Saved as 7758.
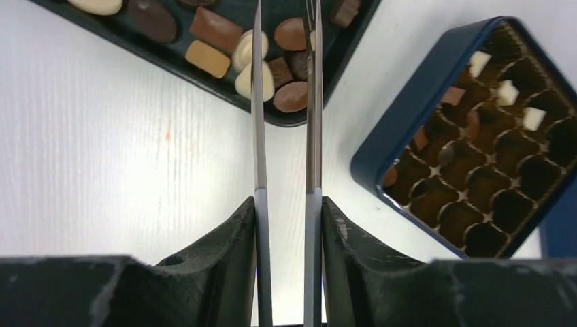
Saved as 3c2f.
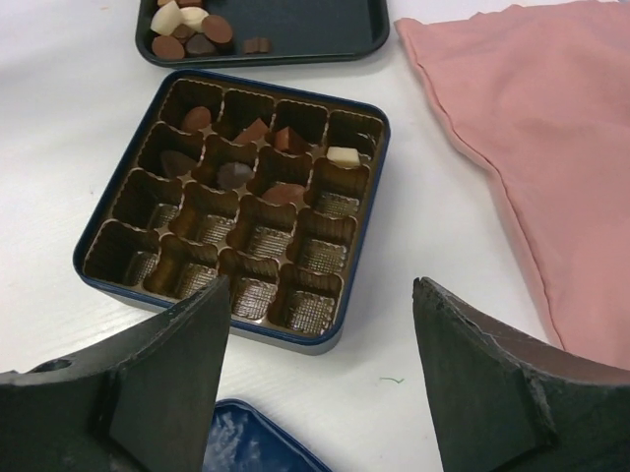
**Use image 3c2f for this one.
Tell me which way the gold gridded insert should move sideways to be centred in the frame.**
right

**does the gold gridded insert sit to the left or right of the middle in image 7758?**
right

